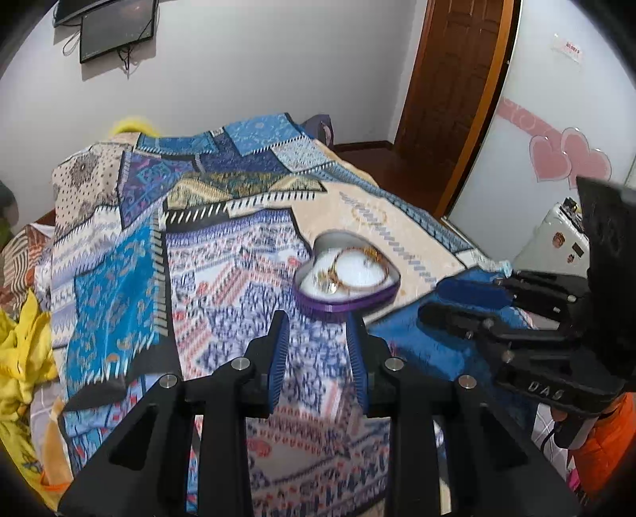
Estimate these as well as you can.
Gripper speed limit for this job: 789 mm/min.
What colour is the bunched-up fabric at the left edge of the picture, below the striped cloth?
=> It is bright yellow.
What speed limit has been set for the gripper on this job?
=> 789 mm/min
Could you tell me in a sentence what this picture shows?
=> A black gripper reaches over a bed with a patchwork-patterned cover, where an open heart-shaped container holds some jewellery, with a second robotic gripper at the right.
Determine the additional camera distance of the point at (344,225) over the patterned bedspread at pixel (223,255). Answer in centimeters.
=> Approximately 6.6 cm.
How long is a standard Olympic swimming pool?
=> 50 metres
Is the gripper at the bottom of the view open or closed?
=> It is open.
